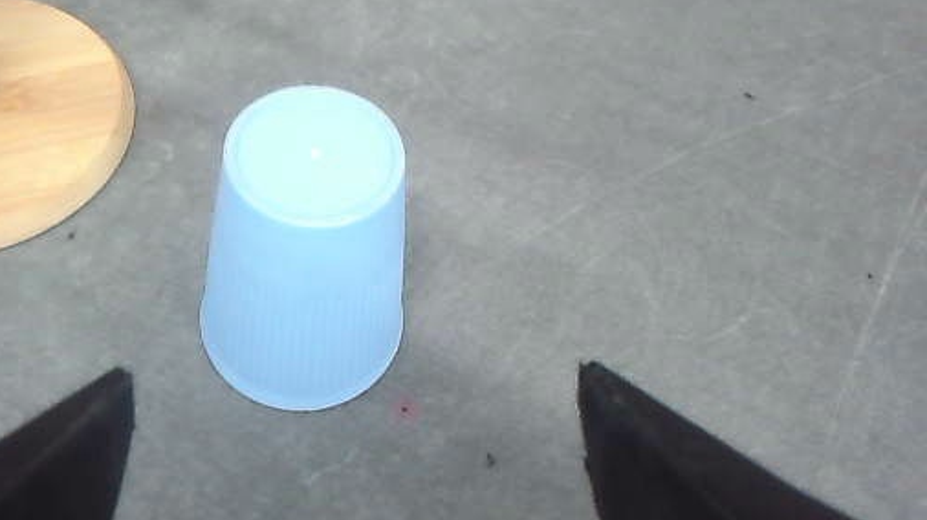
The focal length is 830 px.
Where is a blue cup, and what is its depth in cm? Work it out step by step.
Location: (301, 299)
Edge pixels: (209, 246), (401, 250)
Span in pixels = √((401 - 209)² + (250 - 246)²) = 192 px
Real span ≈ 6.5 cm
Distance from the camera = focal length × real span / span in pixels = 830 × 6.5 / 192 = 28.1 cm
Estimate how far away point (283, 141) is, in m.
0.260
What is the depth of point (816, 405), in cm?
34.1
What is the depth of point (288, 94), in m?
0.272
